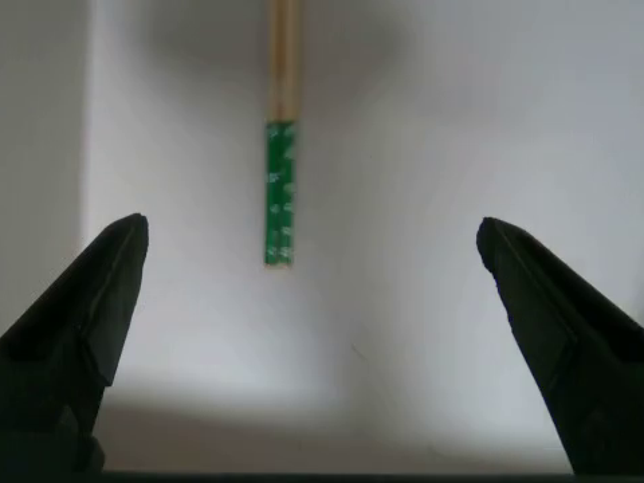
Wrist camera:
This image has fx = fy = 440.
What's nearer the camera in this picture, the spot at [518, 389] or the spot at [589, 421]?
spot at [589, 421]
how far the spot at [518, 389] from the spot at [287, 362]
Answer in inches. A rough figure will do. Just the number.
5
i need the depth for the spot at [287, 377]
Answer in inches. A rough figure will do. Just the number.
10
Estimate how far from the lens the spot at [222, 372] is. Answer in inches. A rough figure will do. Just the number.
10
